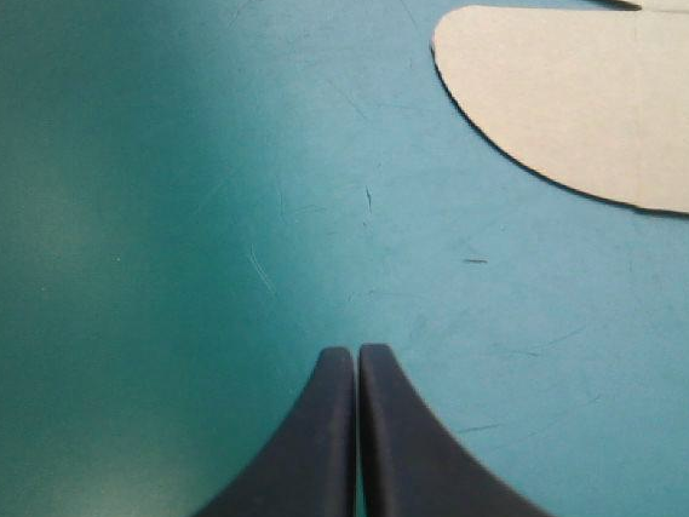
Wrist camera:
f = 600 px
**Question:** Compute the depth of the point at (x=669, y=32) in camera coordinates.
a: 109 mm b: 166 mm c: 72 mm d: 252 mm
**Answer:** d

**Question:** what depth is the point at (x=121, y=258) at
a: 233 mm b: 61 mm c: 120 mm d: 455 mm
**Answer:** a

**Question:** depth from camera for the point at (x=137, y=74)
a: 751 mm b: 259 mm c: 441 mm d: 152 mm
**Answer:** b

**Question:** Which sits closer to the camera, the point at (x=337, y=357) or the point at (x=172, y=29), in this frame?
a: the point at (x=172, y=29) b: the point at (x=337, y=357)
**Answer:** b

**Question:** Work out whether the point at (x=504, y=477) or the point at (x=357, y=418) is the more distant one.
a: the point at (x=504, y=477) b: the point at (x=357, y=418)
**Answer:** a

